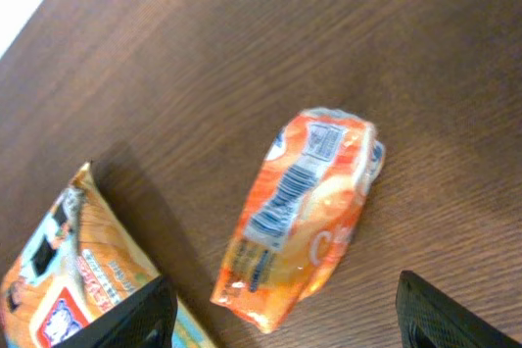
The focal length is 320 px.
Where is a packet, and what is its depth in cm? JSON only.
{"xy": [321, 166], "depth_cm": 9.9}
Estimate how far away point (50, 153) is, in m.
0.28
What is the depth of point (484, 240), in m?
0.12
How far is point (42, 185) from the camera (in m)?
0.28
